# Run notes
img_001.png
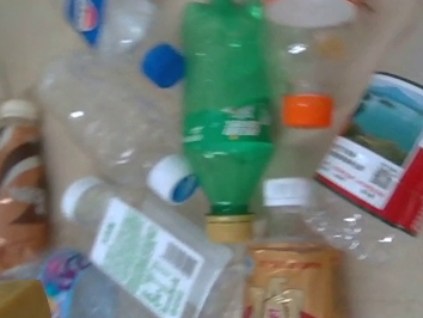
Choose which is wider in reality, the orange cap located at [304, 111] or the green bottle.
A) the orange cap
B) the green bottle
B
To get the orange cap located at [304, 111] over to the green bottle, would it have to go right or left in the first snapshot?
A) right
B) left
B
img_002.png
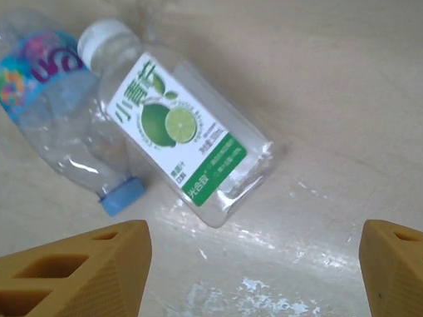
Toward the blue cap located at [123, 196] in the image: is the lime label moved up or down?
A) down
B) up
A
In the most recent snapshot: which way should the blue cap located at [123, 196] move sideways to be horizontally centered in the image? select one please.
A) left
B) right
B
